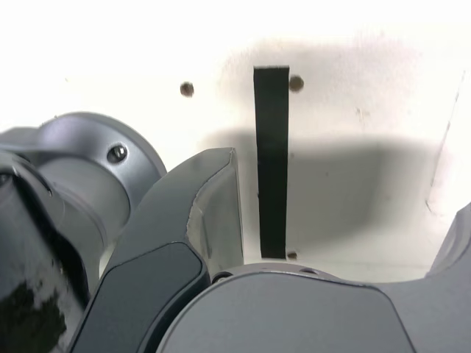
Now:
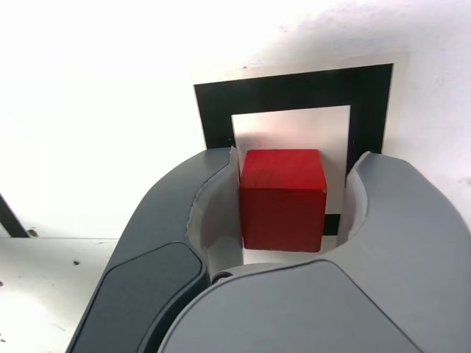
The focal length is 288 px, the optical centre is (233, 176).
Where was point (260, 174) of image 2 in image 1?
out of view
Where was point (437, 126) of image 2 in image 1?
out of view
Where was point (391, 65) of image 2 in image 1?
out of view
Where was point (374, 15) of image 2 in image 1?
out of view
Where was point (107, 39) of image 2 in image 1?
out of view
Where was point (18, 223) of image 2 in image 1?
[283, 245]
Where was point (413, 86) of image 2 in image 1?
out of view
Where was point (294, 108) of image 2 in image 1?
out of view
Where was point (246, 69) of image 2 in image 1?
out of view
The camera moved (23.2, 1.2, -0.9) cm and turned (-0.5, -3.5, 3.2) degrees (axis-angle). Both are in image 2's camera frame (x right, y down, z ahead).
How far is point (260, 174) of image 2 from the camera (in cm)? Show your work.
Same point in image 1: out of view, so can't triangulate
Depth ≈ 14.1 cm
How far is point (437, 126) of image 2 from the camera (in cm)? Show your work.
Same point in image 1: out of view, so can't triangulate
Depth ≈ 14.4 cm
